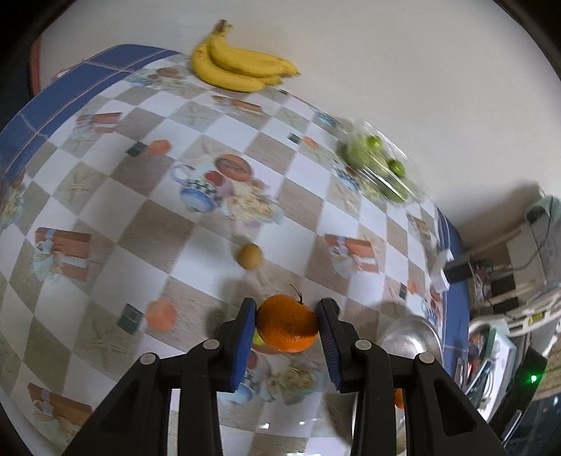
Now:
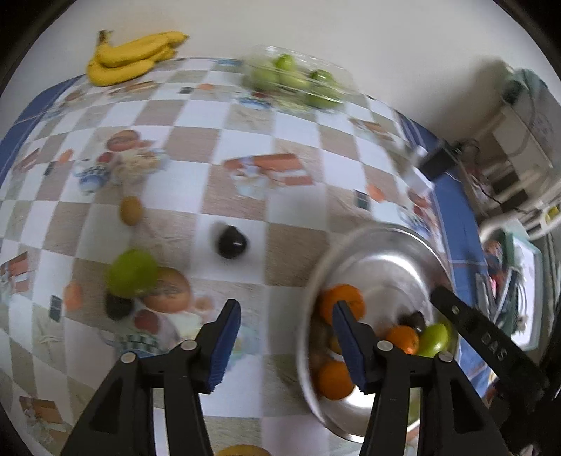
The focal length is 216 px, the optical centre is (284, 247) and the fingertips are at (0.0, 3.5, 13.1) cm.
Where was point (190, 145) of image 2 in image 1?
[300, 207]
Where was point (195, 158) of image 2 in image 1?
[304, 223]
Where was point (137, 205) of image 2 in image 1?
[259, 253]
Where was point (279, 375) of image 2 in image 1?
[328, 407]
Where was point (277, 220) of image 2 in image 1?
[353, 297]
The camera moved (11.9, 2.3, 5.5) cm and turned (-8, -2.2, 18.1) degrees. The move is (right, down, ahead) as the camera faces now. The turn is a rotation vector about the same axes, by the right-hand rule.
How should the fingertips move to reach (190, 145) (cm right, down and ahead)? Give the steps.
Same point in image 1: (300, 207)
Lens distortion: too large to triangulate
Depth ~ 21.8 cm
Right of the camera ~ -11.1 cm
Down from the camera ~ -12.0 cm
From the fingertips = (right, down, depth) - fingertips = (-11.1, -12.0, 21.8) - (0.0, 3.5, 13.1) = (-11.1, -15.5, 8.7) cm
Between the fingers? no
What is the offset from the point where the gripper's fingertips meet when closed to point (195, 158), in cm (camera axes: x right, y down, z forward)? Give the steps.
Same point in image 1: (304, 223)
Lens distortion: too large to triangulate
Depth ~ 21.4 cm
Right of the camera ~ -10.0 cm
Down from the camera ~ -10.0 cm
From the fingertips = (right, down, depth) - fingertips = (-10.0, -10.0, 21.4) - (0.0, 3.5, 13.1) = (-10.0, -13.5, 8.3) cm
Between the fingers? no
